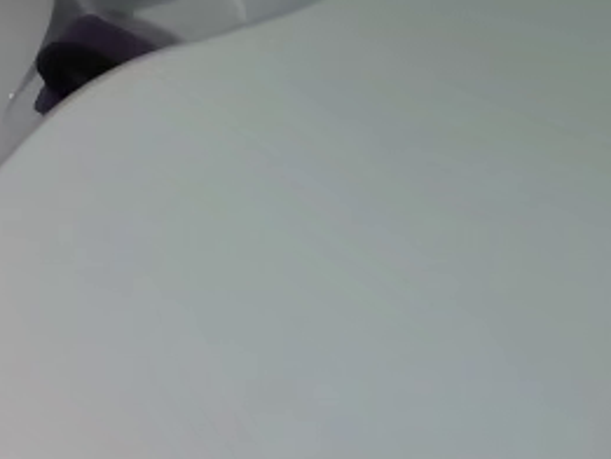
measured depth of pixel 15,415	219 millimetres
depth reading for pixel 352,399	215 millimetres
3D distance between pixel 591,453 and pixel 413,64	66 millimetres
distance from camera to pixel 211,244	221 millimetres
3D dist pixel 474,202 to pixel 558,408	34 millimetres
distance from camera to pixel 591,453	209 millimetres
pixel 413,64 camera depth	224 millimetres
